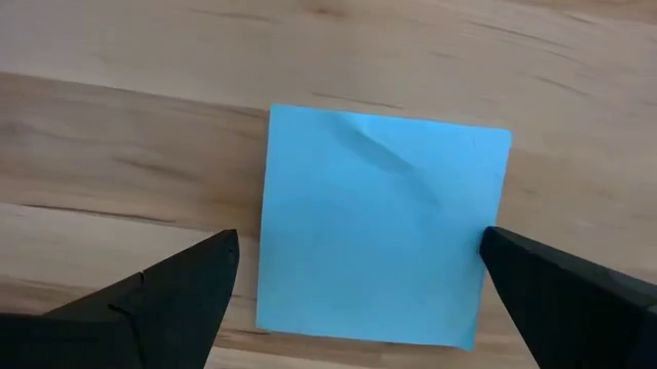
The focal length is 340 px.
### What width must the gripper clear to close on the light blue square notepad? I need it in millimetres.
About 70 mm.

